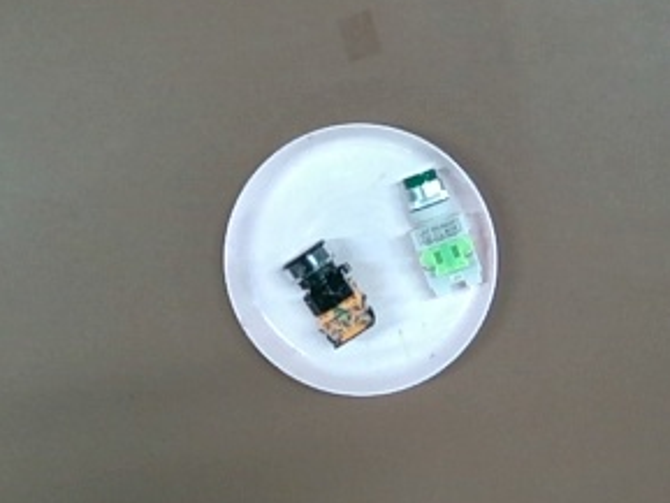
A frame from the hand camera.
**Let me know the depth of point 295,82. Use inches.**
24 in

**How far from the camera would you say point 564,307 is, in inches?**
24 in

**What's the range from the camera to point 522,295, in inches?**
24 in

**How far is it from point 522,295 over to point 590,212, in inches?**
3 in

**Length of the straight line joining point 390,17 and point 295,82, in inches?**
3 in

**I want to know how far point 601,332 is from point 188,369. Use inches.**
11 in

**How much distance separates the camera from point 601,332, in inches?**
24 in

